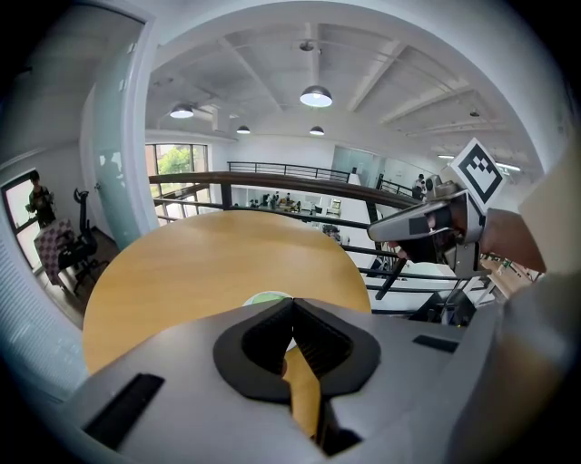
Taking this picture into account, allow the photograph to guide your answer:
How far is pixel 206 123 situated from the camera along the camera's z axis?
3951mm

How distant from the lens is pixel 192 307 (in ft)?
0.894

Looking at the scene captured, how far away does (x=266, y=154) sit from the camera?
5930mm

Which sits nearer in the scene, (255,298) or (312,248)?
(255,298)

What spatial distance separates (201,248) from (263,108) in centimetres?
670.7

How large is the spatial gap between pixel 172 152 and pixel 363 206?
6.907 meters

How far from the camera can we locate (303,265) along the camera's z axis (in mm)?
458

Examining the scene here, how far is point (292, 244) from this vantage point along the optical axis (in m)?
0.566

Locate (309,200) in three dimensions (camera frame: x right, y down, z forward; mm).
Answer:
(862, -1413, 6140)

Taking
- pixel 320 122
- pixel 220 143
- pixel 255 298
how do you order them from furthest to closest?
1. pixel 220 143
2. pixel 320 122
3. pixel 255 298

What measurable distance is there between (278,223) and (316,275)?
391 millimetres

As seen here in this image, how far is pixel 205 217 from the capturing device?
0.719 meters

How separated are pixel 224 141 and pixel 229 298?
7.493m

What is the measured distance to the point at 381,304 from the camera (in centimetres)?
101.6

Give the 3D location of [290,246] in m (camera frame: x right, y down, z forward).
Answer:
(0.003, 0.063, 0.550)

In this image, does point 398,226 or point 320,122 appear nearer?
point 398,226

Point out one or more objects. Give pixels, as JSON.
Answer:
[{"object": "dish", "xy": [263, 299]}]

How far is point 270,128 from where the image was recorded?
17.044 feet
